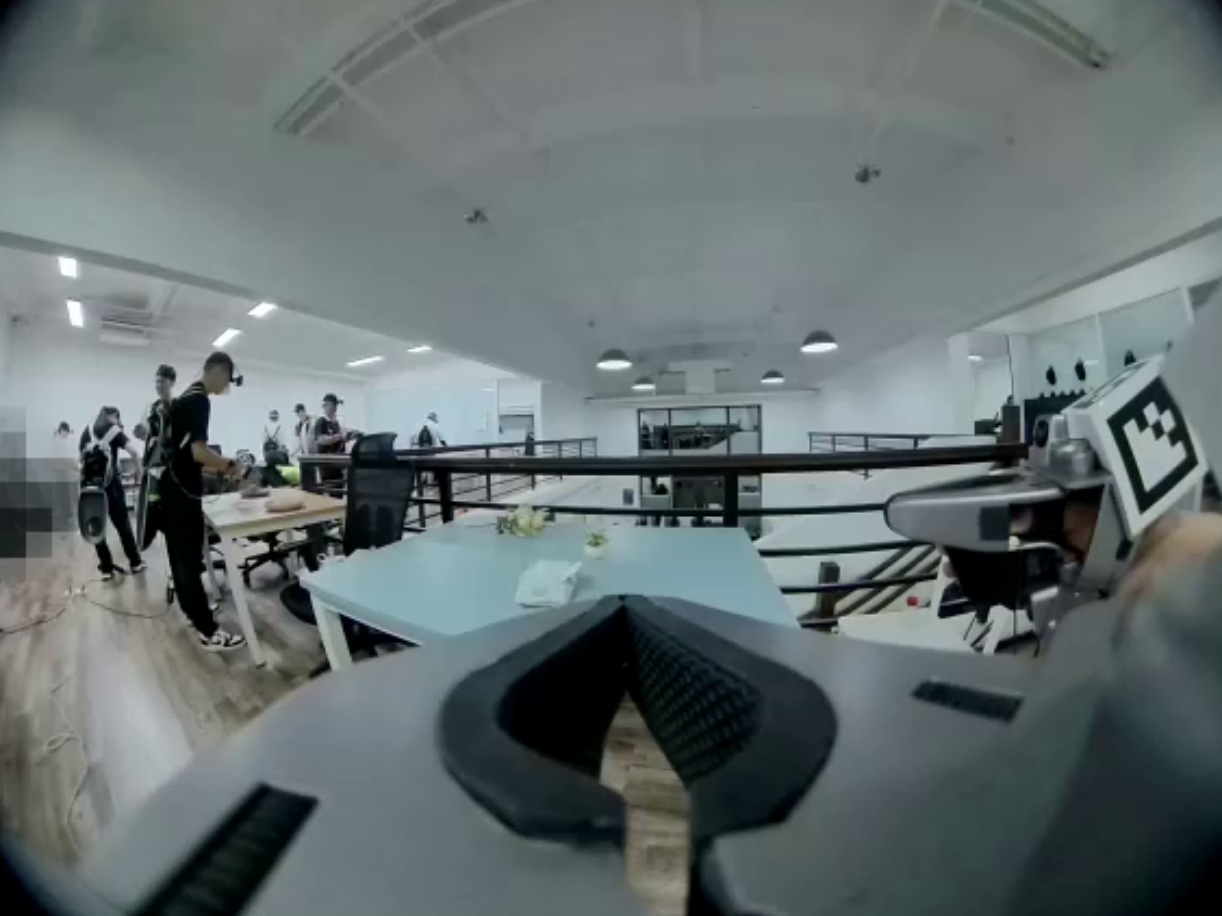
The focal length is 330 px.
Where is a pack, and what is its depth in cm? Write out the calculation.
Location: (550, 580)
Opposite edges: (517, 583), (578, 583)
Size in pixels = 578 - 517 = 61 px
True size ≈ 13.6 cm
Depth = focal length * true size / size in pixels = 330 * 13.6 / 61 = 73.6 cm
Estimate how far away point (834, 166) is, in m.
2.105
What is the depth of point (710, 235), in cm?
337.5
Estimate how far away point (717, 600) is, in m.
0.650
